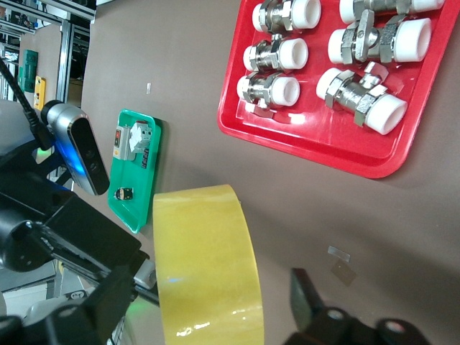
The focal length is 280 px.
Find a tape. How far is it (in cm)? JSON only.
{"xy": [205, 267], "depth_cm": 17.0}
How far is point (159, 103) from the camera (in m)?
0.751
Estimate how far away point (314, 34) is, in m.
0.404
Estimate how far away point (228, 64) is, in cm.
51.1
